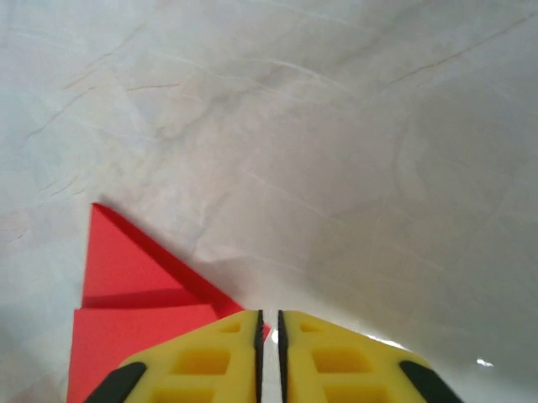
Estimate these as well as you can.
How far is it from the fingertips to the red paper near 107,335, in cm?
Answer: 11.3
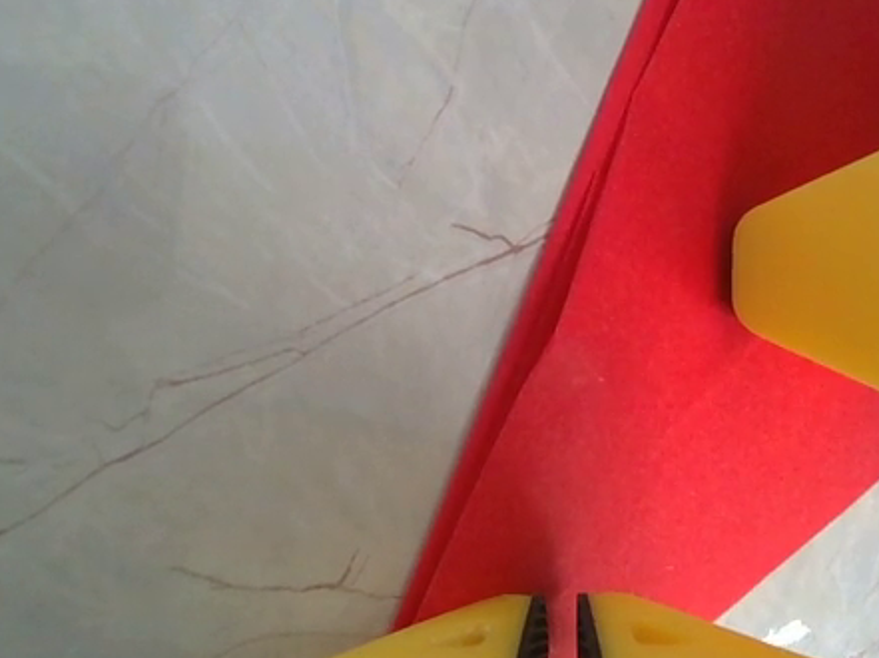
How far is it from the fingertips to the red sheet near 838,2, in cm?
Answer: 9.2
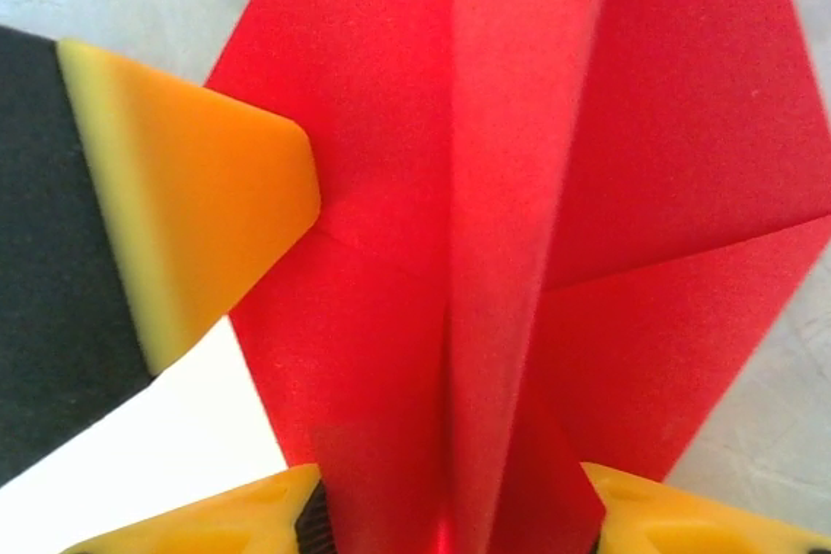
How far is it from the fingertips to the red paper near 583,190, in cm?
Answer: 5.2
